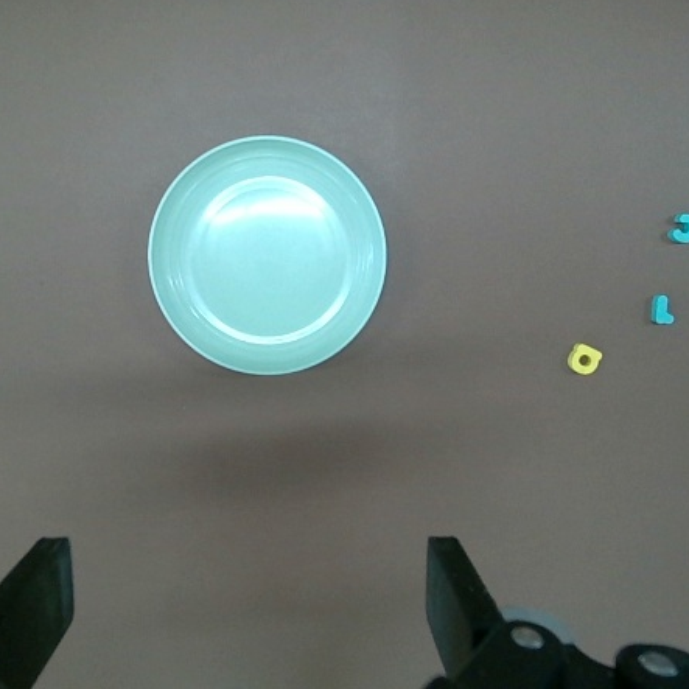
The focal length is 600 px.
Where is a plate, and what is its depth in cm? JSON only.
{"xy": [265, 234], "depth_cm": 51.9}
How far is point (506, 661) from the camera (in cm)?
9.8
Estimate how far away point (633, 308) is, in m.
0.536
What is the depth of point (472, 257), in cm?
52.8
